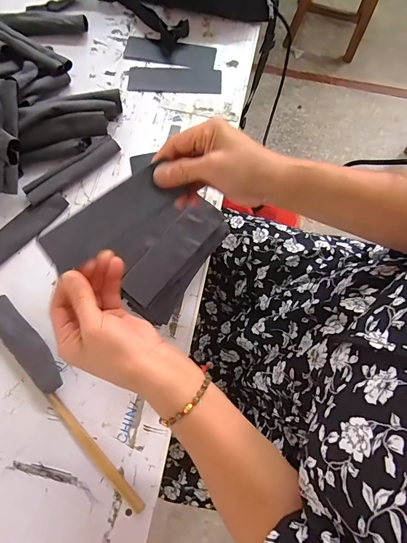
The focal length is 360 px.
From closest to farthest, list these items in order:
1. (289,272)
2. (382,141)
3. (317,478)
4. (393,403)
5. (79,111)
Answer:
(393,403), (317,478), (79,111), (289,272), (382,141)

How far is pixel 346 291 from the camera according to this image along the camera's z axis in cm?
40.9

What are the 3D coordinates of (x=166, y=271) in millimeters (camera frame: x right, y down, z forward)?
(-47, -1, 444)

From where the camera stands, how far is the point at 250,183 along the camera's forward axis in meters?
0.33

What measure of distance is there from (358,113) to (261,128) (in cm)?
41.0

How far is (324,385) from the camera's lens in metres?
0.32

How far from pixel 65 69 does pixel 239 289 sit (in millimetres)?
445

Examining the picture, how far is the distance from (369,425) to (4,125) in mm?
536

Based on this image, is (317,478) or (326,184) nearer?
(317,478)

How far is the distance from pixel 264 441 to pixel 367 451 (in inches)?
5.23

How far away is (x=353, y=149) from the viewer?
1452 millimetres

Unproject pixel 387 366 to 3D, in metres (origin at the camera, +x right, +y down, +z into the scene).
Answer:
(0.130, 0.067, 0.265)

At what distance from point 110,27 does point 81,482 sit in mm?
685

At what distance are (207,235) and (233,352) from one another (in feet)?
0.62

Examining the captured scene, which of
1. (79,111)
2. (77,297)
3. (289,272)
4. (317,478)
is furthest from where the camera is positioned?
(289,272)

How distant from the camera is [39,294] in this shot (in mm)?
479

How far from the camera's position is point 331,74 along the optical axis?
1526 millimetres

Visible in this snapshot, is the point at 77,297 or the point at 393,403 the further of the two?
the point at 77,297

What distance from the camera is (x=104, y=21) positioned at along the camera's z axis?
1.962 feet

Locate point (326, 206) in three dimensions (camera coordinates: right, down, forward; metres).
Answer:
(0.117, -0.063, 0.354)

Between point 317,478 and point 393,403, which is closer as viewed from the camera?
point 393,403

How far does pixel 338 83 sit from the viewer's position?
1.52 m

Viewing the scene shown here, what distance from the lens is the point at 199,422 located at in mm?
315
